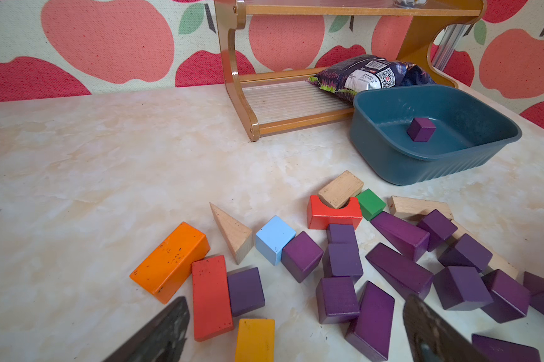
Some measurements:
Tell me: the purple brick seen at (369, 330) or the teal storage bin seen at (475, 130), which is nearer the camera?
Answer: The purple brick.
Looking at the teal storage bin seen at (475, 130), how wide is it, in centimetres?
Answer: 24 centimetres.
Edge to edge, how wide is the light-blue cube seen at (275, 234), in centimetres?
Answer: 4 centimetres.
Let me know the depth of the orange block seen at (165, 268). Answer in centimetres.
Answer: 18 centimetres.
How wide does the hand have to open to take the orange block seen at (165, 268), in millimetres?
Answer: 37 millimetres.
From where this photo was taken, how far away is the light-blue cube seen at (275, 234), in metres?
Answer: 0.21 metres.
